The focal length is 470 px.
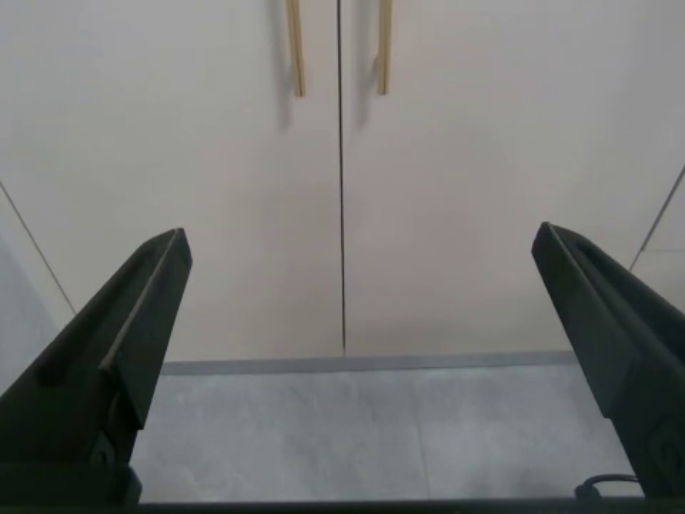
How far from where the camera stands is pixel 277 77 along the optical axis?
44.6cm

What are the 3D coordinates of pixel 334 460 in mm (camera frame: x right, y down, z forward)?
(-14, 325, 735)

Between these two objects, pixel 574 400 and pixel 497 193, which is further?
pixel 574 400

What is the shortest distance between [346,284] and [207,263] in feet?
0.611

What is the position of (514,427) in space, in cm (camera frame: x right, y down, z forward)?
(28.6, 28.5, 77.8)

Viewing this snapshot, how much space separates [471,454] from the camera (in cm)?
74.2

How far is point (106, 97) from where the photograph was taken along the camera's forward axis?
1.486 feet

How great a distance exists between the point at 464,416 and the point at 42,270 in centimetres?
68.6

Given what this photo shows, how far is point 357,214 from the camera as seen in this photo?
22.01 inches

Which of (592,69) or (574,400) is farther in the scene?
(574,400)

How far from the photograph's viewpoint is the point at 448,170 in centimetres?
52.4

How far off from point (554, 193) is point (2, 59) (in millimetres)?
594

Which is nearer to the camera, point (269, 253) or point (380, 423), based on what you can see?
point (269, 253)

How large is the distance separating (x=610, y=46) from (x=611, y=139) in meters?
0.105

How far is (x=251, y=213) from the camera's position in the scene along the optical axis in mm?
551

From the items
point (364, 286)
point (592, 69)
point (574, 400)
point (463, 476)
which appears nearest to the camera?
point (592, 69)

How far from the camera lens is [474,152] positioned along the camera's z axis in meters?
0.510

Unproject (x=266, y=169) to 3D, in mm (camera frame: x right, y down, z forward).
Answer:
(-85, -97, 512)

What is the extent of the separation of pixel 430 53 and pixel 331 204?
0.194 meters

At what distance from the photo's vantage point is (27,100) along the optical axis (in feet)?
1.484

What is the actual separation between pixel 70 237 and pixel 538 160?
0.565 meters

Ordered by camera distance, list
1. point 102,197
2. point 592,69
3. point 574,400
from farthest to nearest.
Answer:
point 574,400, point 102,197, point 592,69

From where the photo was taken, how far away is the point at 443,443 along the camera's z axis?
2.490 ft
